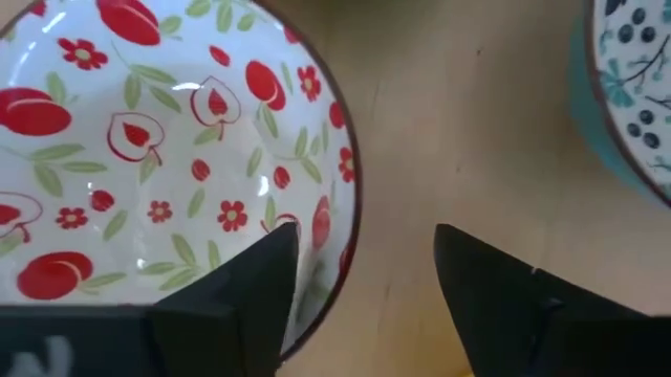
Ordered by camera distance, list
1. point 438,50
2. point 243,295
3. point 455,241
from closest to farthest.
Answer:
point 243,295 < point 455,241 < point 438,50

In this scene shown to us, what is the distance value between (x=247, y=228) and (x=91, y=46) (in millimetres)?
84

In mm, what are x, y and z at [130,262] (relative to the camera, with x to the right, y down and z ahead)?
(-74, 26, 125)

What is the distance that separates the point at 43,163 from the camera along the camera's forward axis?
0.124m

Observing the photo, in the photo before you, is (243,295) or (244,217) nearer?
(243,295)

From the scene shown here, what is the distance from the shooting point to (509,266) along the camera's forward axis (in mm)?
77

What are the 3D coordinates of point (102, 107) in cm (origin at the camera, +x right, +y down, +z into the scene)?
(-8.4, -3.0, 12.4)

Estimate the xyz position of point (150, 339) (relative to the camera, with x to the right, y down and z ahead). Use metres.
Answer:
(-0.020, 0.016, 0.037)

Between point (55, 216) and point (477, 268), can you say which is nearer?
point (477, 268)

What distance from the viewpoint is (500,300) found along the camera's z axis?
0.237 feet

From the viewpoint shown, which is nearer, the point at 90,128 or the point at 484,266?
the point at 484,266

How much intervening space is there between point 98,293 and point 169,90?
77mm

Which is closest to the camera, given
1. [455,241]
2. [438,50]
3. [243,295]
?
[243,295]

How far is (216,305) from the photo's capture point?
5.9 cm

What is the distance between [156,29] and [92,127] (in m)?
0.043

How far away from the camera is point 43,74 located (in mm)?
118

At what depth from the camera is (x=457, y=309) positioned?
0.091 m

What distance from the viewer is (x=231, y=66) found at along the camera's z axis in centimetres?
12.1

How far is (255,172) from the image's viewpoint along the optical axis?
126mm

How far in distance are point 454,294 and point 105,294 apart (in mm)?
118

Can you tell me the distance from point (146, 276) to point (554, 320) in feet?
0.410

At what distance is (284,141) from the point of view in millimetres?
123
